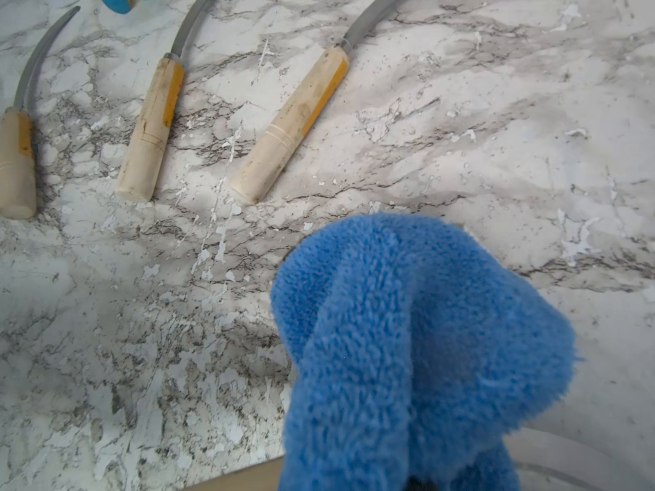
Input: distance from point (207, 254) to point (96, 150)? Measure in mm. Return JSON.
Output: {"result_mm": 181}
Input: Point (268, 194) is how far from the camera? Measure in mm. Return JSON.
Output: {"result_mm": 214}
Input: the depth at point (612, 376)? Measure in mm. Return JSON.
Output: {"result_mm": 121}
